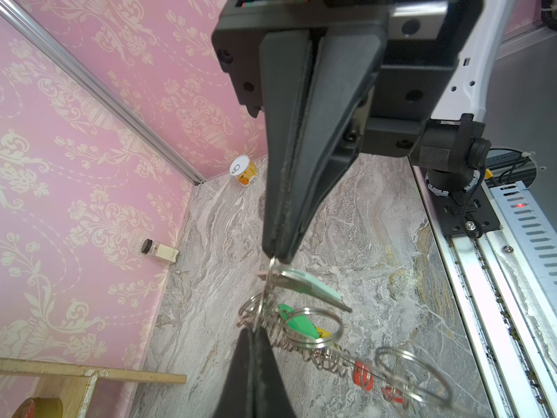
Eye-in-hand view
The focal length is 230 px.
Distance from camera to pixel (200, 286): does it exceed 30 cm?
Yes.
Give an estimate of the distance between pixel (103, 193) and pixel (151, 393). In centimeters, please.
Around 50.7 cm, point to point.
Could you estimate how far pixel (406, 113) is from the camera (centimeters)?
12.0 cm from the camera.
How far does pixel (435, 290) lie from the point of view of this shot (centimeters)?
39.6 cm.
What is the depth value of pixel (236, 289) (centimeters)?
It's roughly 57.5 cm from the lens.
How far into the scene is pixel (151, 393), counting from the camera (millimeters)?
Roughly 545 mm from the viewpoint.
